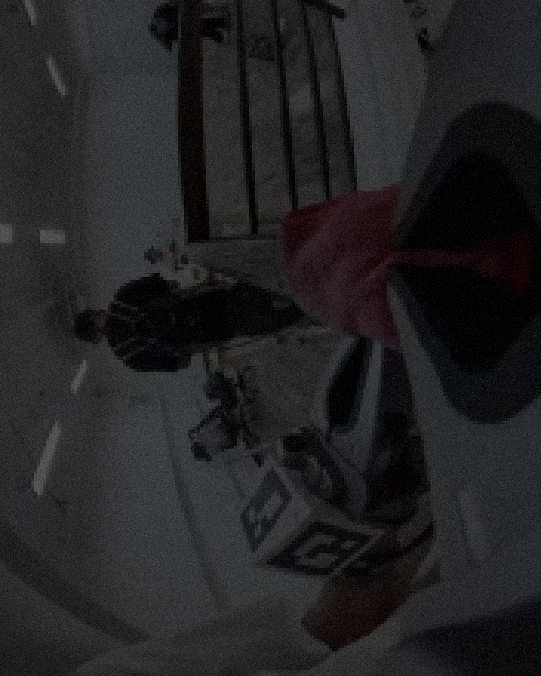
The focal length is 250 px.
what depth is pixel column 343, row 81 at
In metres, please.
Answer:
0.77
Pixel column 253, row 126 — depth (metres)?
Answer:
1.81
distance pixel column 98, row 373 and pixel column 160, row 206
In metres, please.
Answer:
4.10
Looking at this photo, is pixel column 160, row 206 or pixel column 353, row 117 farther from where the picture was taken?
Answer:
pixel column 160, row 206
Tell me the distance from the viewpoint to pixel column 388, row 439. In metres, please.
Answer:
0.17
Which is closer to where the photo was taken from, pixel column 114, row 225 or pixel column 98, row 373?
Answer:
pixel column 114, row 225
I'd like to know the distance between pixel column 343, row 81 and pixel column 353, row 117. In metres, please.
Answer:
0.22
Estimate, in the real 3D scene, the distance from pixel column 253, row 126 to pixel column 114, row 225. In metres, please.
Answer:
4.15
